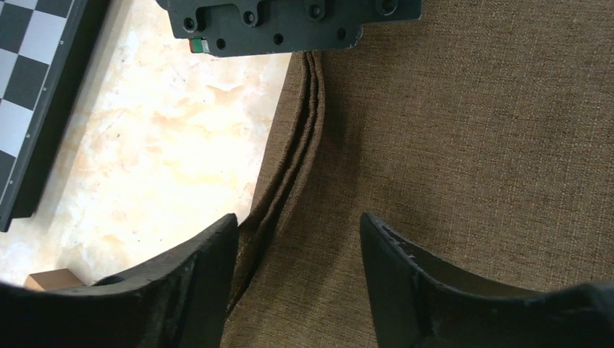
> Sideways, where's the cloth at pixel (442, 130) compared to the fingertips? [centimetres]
7.5 cm right
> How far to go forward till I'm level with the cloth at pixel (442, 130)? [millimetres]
Approx. 43 mm
